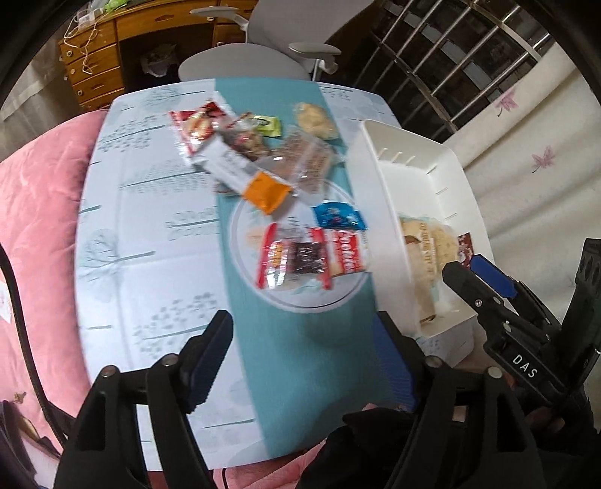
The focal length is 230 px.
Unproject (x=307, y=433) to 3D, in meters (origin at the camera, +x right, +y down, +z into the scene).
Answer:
(0.011, 0.234, 0.238)

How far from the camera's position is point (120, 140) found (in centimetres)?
26.9

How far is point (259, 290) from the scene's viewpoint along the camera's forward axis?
276 millimetres

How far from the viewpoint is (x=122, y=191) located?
0.832 feet

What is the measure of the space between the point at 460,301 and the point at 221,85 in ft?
2.077

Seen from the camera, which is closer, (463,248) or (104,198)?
(104,198)

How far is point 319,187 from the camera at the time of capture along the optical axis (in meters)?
0.302

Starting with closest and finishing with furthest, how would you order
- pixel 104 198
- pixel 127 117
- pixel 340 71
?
pixel 104 198
pixel 127 117
pixel 340 71

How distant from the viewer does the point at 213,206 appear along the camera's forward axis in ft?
0.945

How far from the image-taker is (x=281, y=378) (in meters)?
0.253

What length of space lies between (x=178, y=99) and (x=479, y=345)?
78.4 centimetres

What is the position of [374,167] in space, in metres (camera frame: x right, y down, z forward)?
(0.101, -0.117, 0.282)

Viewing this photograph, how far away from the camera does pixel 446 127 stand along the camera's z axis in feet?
1.644

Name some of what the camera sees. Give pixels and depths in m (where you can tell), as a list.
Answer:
- red cookie pack (346, 254): 0.307 m
- pink quilt (38, 233)
- white-and-orange bar (248, 179): 0.265 m
- blue packet (338, 216): 0.308 m

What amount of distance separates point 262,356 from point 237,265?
4.49 inches

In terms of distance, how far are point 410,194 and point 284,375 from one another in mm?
383

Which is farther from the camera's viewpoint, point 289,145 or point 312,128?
point 312,128

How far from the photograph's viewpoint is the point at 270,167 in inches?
11.59
